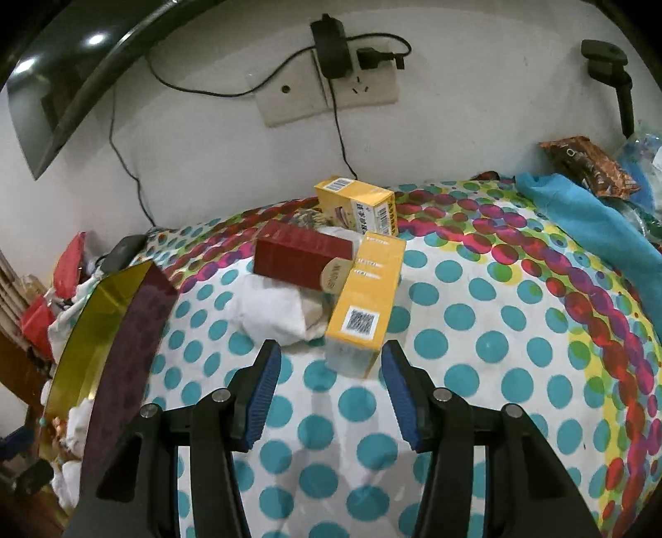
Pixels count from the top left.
[request] Looking at this photo, would you say the point at (194, 354) is nearer to the camera than the point at (376, 445)?
[reply] no
[request] The point at (210, 373) further away than the point at (133, 211)?
[reply] no
[request] If you stretched a string from the point at (488, 181) straight to the point at (376, 445), how long would it be? No need to be exact. Say it as you would aloud.
[reply] three hundred fifty millimetres
[request] What's the distance from my viewpoint to the point at (298, 132)? No need to be exact. Say it as you would aloud.
[reply] two hundred eighty-nine millimetres
[request] how far away is the point at (488, 181) from the camera in this shot
No need to be exact. Say it as you would aloud.
[reply] two hundred ninety-one millimetres
